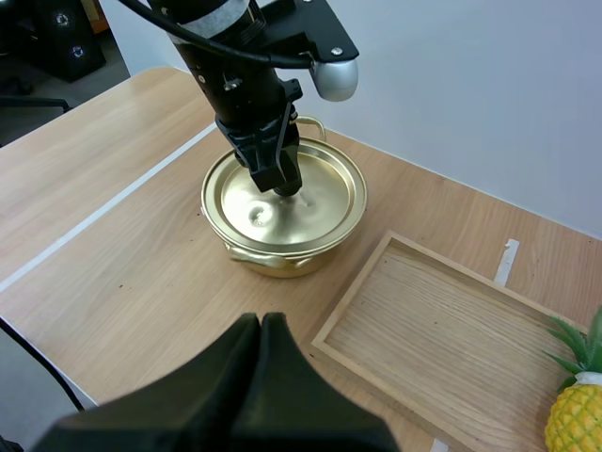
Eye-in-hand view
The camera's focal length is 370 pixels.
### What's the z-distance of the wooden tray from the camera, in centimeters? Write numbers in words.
thirty-four centimetres

